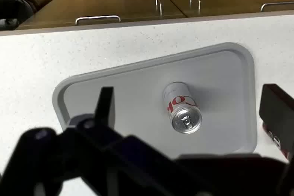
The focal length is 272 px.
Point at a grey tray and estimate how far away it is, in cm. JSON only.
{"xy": [223, 76], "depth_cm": 56.8}
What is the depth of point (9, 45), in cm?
51.8
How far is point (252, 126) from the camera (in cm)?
60.9
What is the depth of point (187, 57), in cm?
53.2
